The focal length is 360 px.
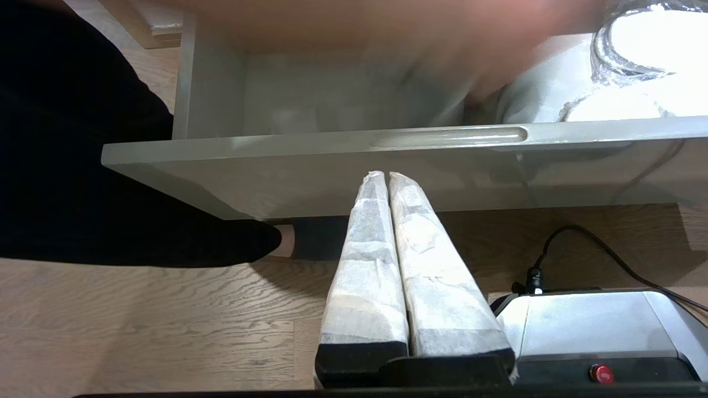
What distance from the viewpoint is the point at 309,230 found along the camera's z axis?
2.781ft

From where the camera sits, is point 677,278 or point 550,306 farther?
point 677,278

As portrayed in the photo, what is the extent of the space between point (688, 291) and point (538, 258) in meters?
0.34

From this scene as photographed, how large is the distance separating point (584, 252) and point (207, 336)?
0.91 m

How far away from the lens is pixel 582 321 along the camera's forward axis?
571 mm

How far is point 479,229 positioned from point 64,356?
103.2 centimetres

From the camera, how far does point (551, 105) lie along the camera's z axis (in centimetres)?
47.3

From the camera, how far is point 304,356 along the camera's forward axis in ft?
2.67

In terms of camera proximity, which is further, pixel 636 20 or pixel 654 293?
pixel 654 293

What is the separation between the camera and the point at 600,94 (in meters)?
0.47

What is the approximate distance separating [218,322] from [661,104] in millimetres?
908

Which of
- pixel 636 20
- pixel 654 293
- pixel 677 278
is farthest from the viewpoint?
pixel 677 278

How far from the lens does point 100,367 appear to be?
837mm

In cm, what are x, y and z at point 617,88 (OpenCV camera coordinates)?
(35.2, -15.5, 47.4)

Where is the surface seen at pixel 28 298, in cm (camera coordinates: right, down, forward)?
(-80.2, 23.2, 89.3)

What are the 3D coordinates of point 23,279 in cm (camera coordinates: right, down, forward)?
(-82.9, 18.7, 90.9)

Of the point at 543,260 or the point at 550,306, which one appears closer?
the point at 550,306

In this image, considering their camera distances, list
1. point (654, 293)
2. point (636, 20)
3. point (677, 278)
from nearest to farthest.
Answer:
1. point (636, 20)
2. point (654, 293)
3. point (677, 278)

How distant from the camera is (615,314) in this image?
1.876 feet

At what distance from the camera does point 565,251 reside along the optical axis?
0.84m

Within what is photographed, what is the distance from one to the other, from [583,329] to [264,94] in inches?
24.25

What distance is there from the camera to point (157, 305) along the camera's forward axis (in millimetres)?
867

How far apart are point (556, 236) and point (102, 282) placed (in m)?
1.11
